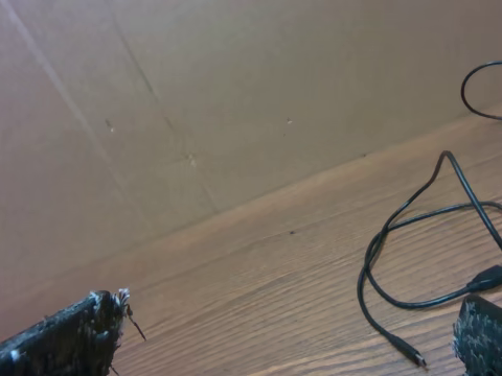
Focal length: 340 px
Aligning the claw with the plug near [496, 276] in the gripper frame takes 6.7 inches right and 4.6 inches down.
